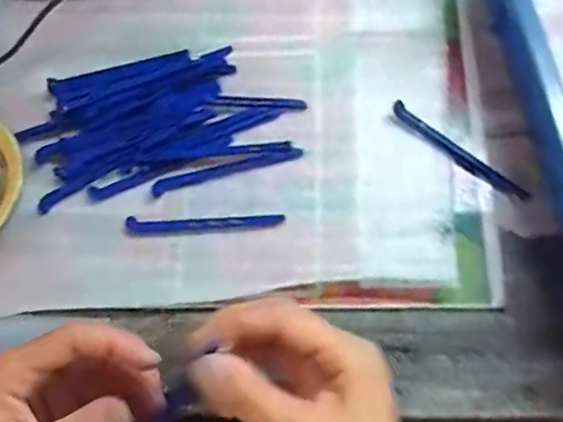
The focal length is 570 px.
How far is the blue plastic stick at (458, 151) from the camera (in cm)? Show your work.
Opposite edges: (392, 106), (523, 200)
True size ≈ 12.7 cm
Size in pixels = √((523 − 392)² + (200 − 106)²) = 161 px
Depth = focal length × true size ÷ size in pixels = 570 × 12.7 ÷ 161 = 45.0 cm
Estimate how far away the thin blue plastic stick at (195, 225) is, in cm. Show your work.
Opposite edges: (124, 226), (279, 223)
True size ≈ 12.1 cm
Size in pixels = √((279 − 124)² + (226 − 223)²) = 155 px
Depth = focal length × true size ÷ size in pixels = 570 × 12.1 ÷ 155 = 44.5 cm
